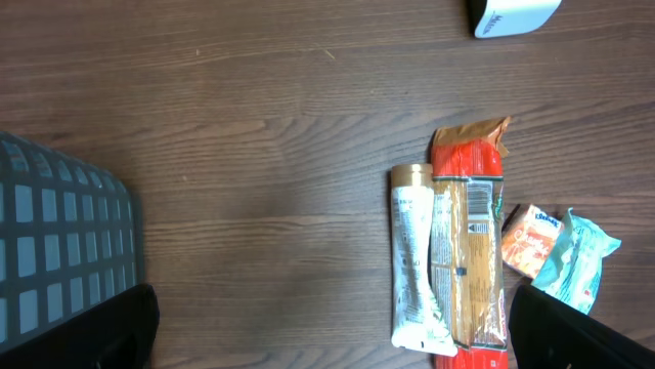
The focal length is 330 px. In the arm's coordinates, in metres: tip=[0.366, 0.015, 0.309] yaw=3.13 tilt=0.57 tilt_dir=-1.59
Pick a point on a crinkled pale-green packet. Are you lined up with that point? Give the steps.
Crinkled pale-green packet: pixel (567, 280)
Where the gripper would land: (325, 241)
Gap right in the image ≈ 0.273 m
Gap up in the image ≈ -0.039 m
Image right, in the arm's axes = (cos(yaw), sin(yaw)) = (cos(3.13), sin(3.13)) = (-1.000, 0.012)
Image up, in the arm's axes = (-sin(yaw), cos(yaw)) = (-0.012, -1.000)
Move = gap right * image right + gap up * image up = 0.273 * (-1.000, 0.012) + (-0.039) * (-0.012, -1.000) = (-0.273, 0.042) m
Target = tip + move = (0.366, 0.015) + (-0.273, 0.042) = (0.093, 0.057) m
Distance to move = sqrt((-0.273)^2 + 0.042^2) = 0.276 m
Lined up (within 0.02 m)? 0.276 >= 0.02, so no
